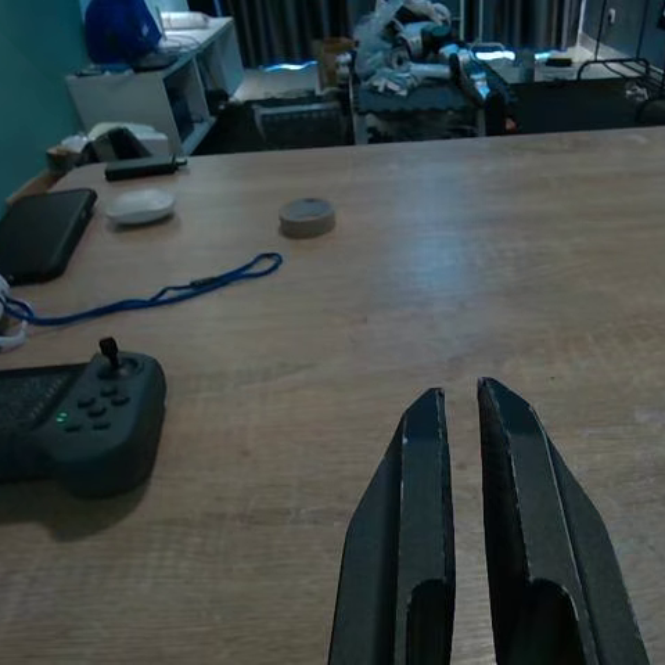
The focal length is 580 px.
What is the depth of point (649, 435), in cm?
29.8
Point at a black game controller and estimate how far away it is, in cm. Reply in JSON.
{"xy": [76, 426], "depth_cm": 26.3}
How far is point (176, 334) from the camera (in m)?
0.388
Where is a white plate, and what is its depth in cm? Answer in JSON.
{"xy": [142, 207], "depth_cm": 53.5}
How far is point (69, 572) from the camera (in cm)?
24.4
